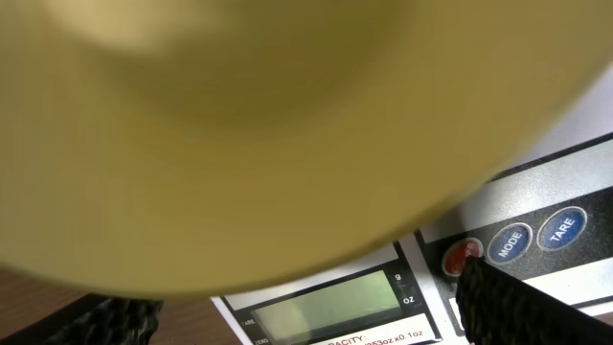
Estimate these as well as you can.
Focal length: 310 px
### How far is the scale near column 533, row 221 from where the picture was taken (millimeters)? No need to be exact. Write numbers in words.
ninety-two millimetres

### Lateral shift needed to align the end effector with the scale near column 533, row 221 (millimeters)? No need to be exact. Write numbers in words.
right sixty-eight millimetres

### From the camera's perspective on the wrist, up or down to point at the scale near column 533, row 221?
up

